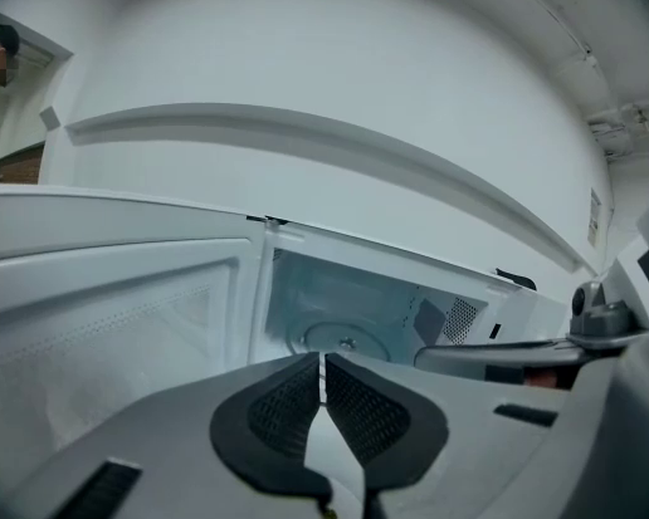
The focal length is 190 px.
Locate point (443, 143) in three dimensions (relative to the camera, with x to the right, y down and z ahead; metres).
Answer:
(0.581, -0.573, 0.764)

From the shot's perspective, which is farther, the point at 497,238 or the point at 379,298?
the point at 497,238

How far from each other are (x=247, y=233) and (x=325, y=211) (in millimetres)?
823

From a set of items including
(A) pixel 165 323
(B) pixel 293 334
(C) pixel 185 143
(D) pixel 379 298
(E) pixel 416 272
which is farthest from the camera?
(C) pixel 185 143

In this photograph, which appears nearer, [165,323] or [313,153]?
[165,323]

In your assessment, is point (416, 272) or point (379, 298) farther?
point (379, 298)

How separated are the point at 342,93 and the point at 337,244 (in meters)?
0.907

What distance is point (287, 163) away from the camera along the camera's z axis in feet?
2.983

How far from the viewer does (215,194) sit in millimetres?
920

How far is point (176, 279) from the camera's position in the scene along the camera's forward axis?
11.0 centimetres

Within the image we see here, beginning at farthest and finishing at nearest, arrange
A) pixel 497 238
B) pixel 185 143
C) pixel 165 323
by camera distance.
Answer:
pixel 497 238, pixel 185 143, pixel 165 323

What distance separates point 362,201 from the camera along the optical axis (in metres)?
0.950

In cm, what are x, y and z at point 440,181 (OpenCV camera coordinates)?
(65.3, -44.3, 93.4)

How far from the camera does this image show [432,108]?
728 mm

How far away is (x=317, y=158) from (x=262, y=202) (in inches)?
14.28

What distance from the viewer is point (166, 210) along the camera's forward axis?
0.274 feet

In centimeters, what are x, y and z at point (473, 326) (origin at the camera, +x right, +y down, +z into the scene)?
(20.4, 9.1, 21.3)

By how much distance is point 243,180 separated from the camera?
0.915m

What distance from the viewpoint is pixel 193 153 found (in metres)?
0.877

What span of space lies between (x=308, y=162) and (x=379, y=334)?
0.859 m

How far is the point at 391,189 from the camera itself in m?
0.941

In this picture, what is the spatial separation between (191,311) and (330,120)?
0.922 m

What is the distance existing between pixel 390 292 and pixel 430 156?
2.507 ft
